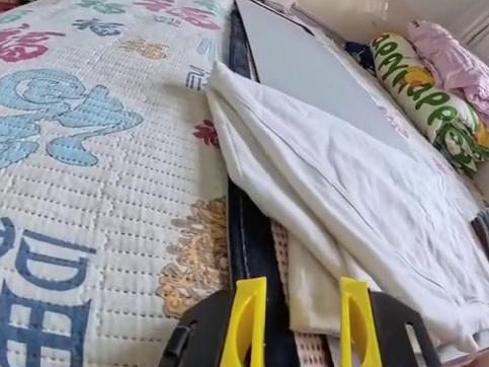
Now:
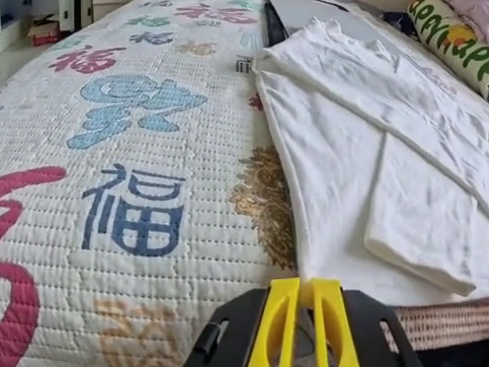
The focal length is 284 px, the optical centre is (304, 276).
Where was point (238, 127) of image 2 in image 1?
[176, 167]
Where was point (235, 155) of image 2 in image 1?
[167, 213]
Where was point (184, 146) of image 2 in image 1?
[100, 192]
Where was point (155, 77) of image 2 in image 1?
[85, 79]
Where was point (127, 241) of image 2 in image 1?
[13, 362]
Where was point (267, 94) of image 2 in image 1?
[222, 126]
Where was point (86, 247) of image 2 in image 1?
out of view
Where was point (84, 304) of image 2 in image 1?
out of view
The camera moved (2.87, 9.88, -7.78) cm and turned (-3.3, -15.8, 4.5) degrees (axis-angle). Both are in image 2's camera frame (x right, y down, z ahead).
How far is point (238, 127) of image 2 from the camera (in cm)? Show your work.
Match in image 1: (176, 167)
Lens distortion: too large to triangulate
Depth by eye ≈ 42.1 cm
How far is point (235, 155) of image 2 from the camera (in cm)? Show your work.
Match in image 1: (167, 213)
Lens distortion: too large to triangulate
Depth by eye ≈ 38.3 cm
